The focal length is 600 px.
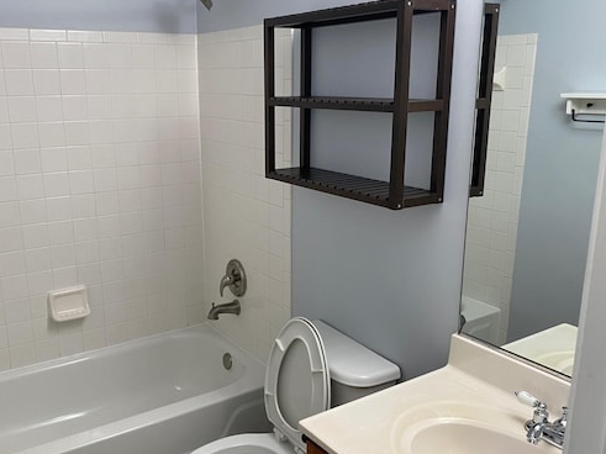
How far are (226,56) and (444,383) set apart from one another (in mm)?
1765

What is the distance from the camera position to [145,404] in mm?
2993

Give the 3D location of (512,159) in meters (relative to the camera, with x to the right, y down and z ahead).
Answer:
(0.54, -0.17, 1.60)

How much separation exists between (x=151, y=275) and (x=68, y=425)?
0.82 metres

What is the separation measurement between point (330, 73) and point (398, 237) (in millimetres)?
642

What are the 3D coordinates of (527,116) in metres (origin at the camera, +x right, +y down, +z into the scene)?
(0.56, -0.28, 1.56)

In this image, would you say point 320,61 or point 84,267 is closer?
point 320,61

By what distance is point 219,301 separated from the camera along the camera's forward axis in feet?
10.3

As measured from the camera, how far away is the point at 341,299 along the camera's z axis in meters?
2.23

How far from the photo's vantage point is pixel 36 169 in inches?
104

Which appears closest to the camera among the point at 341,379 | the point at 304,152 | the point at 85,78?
the point at 341,379

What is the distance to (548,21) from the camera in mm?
1481

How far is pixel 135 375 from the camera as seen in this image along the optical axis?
303 centimetres

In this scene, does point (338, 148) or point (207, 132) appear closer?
point (338, 148)

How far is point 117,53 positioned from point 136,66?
10 cm

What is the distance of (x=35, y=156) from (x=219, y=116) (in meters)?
0.85

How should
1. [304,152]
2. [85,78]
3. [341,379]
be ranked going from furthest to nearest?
[85,78] > [304,152] > [341,379]

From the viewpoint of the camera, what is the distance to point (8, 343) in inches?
106

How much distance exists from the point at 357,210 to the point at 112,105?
1.38 m

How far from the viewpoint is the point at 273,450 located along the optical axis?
212 centimetres

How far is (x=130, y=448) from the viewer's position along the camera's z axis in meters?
2.31

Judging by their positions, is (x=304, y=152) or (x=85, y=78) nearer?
(x=304, y=152)

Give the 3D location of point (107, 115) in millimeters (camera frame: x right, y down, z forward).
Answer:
(-909, -520, 2776)
